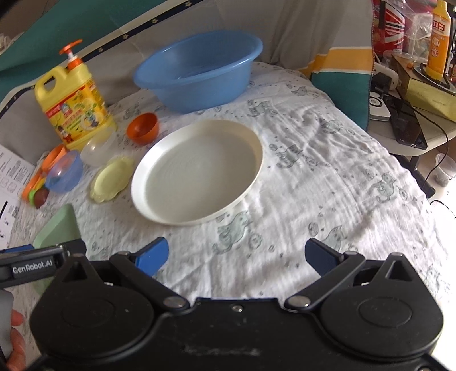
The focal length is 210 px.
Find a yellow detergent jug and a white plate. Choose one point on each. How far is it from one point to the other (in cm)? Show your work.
Yellow detergent jug: pixel (73, 106), depth ≈ 33.1 cm
White plate: pixel (201, 169), depth ≈ 28.8 cm
Offset across the image ≈ 33.9 cm
Depth offset = 33.1 - 28.8 = 4.3 cm
Distance = sqrt(offset across the image^2 + depth offset^2) = sqrt(33.9^2 + 4.3^2) = 34.2 cm
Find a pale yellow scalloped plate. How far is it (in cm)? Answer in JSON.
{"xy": [111, 179], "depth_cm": 32.1}
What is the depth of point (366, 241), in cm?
17.8
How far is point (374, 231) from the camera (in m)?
0.182
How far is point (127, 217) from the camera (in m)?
0.265
